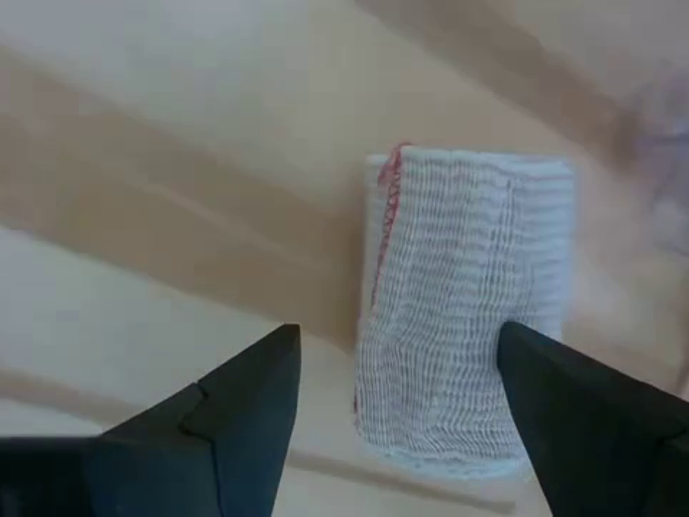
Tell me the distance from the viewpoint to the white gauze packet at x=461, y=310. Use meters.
0.107 meters
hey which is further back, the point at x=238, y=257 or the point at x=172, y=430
the point at x=238, y=257
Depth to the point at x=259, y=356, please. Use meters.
0.086 meters
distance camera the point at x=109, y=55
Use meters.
0.116 meters
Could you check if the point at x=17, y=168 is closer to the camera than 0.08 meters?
nope
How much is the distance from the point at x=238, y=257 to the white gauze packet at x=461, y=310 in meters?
0.066 meters
